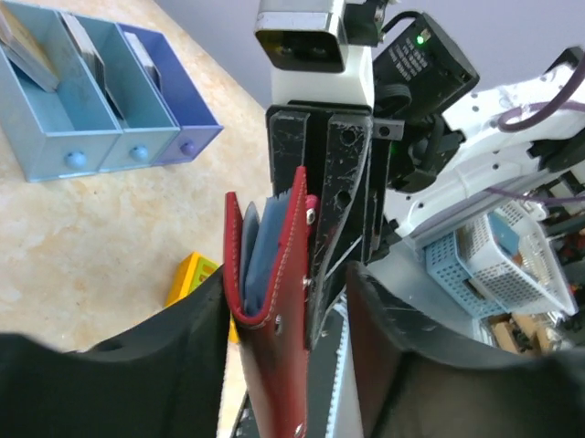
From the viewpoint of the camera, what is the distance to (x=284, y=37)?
188mm

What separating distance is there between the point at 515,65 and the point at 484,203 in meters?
0.288

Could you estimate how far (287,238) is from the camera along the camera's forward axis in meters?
0.136

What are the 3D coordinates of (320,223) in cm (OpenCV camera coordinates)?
(1.5, 0.2, 21.2)

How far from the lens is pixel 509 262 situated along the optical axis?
0.784 metres

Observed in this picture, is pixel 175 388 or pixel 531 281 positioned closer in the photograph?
pixel 175 388

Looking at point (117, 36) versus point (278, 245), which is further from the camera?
point (117, 36)

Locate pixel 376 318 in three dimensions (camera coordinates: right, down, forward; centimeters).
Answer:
(2.0, 2.4, 9.4)

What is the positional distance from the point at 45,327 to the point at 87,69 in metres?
0.261

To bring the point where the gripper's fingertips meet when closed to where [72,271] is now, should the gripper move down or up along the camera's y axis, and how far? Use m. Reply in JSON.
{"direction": "down", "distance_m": 0.031}

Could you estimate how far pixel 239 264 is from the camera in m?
0.135

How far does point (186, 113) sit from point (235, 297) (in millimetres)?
457

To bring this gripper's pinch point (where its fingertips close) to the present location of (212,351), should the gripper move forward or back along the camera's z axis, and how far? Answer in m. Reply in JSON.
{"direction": "back", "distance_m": 0.047}

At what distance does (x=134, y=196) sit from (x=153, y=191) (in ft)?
0.092

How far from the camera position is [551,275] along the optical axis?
0.936 meters

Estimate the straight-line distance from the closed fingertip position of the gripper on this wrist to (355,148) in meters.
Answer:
0.086

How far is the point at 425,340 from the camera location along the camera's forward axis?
75 mm

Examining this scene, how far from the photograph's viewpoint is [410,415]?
68 millimetres

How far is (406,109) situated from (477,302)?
76.9cm

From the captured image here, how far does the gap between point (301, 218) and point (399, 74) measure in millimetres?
164

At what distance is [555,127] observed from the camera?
398 millimetres

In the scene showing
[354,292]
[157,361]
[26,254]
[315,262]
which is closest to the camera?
[157,361]

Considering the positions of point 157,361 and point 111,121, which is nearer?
point 157,361

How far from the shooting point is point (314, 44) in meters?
0.188

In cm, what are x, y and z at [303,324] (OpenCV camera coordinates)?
(0.5, 4.6, 17.4)

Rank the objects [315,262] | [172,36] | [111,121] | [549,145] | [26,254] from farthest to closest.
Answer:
1. [172,36]
2. [549,145]
3. [111,121]
4. [26,254]
5. [315,262]

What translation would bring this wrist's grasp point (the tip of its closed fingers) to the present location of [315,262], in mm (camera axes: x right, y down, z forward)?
(13, 3, 59)
